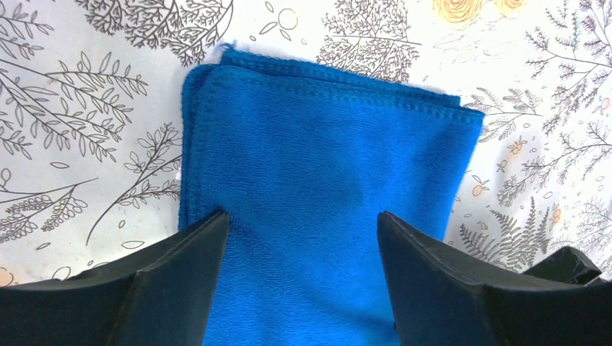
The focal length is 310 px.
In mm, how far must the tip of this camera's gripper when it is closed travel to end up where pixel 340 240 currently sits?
37

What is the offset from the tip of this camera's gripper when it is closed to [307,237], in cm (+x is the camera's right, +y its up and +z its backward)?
(0.2, -1.3, -1.8)

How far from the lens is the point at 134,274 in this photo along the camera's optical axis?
2.86 inches

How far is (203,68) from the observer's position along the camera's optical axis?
13.0cm

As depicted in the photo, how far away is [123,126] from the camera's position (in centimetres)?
12.9

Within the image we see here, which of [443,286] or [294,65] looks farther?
[294,65]

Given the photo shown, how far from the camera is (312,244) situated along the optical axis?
169mm

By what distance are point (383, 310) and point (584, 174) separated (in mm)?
221

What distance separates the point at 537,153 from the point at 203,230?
24.8cm

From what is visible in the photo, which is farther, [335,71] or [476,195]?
[476,195]

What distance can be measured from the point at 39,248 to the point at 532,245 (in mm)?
341

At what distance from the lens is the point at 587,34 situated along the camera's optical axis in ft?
0.708

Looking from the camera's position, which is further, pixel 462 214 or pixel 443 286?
pixel 462 214

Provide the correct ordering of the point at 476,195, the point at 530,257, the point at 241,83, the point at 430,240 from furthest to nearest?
the point at 530,257, the point at 476,195, the point at 241,83, the point at 430,240

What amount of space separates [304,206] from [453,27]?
131 millimetres

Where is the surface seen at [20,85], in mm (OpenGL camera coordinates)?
(-105, 33, -113)

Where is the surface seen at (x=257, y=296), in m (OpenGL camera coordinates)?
(-0.027, -0.066, -0.168)

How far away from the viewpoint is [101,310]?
58 millimetres

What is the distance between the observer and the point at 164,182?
14.1cm

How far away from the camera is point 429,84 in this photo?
0.180m

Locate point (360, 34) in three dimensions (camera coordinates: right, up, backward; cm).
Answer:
(2.7, 7.1, -15.5)

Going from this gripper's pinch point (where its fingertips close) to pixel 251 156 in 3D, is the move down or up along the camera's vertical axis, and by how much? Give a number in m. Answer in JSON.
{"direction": "up", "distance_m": 0.029}

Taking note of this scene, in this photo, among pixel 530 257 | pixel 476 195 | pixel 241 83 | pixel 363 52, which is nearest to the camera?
pixel 241 83

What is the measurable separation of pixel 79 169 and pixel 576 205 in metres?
0.370

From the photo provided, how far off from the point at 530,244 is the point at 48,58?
0.344 metres

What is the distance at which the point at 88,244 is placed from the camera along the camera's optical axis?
5.40 inches

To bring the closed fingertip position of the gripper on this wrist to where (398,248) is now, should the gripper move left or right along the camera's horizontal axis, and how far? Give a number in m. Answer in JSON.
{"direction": "right", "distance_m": 0.036}
